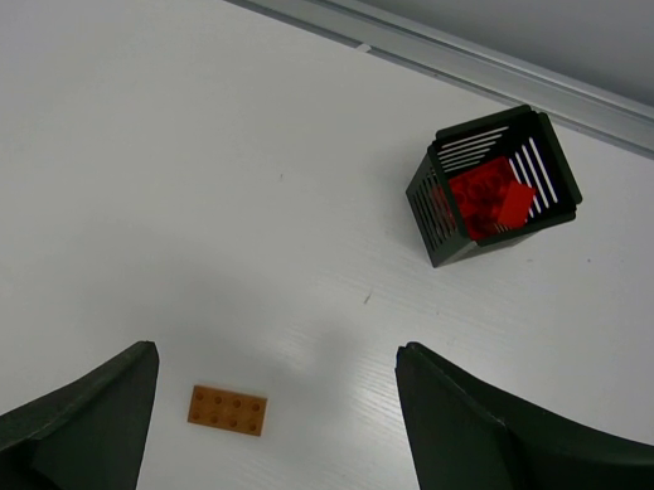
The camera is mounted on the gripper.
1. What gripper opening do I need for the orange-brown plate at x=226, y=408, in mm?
~34 mm
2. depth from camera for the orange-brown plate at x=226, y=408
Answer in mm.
~421 mm
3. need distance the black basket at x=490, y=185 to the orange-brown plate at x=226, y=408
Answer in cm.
~28.1 cm
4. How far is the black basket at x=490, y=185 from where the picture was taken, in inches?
~15.2 in
